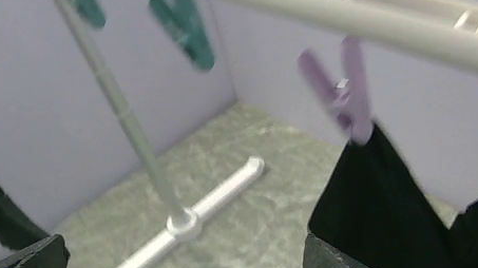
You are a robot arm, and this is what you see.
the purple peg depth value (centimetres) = 20.0
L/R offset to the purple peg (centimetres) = 7.6 to the right
